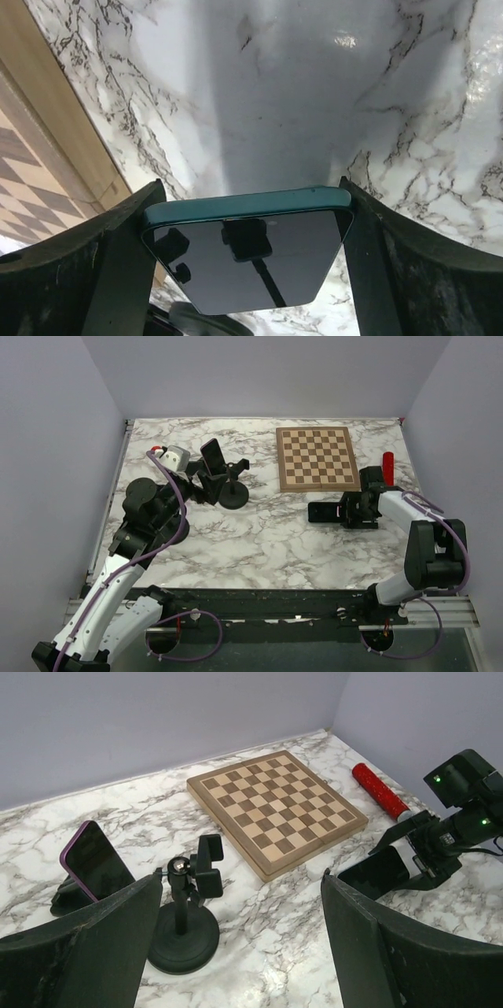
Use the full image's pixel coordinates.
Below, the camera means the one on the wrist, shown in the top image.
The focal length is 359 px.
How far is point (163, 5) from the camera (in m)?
0.125
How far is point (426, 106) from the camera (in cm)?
12.1
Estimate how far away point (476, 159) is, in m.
0.132
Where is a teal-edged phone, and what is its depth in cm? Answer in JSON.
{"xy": [247, 256], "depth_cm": 13.3}
